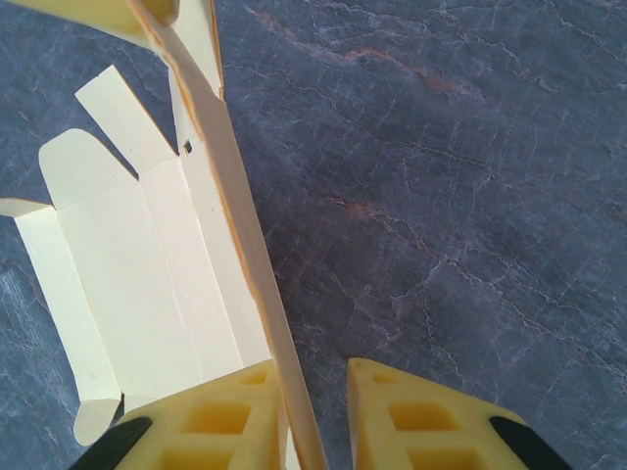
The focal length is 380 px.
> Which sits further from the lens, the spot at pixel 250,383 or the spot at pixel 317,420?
Looks like the spot at pixel 317,420.
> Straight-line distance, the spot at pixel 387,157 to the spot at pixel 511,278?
Somewhere around 110 mm.
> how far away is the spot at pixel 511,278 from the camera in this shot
The depth is 234 mm.
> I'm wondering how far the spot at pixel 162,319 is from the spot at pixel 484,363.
The distance is about 203 mm.
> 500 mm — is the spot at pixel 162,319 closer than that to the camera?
Yes
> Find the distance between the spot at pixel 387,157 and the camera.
That's 260 mm.
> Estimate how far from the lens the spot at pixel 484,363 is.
About 232 mm.
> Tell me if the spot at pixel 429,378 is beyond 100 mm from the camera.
Yes
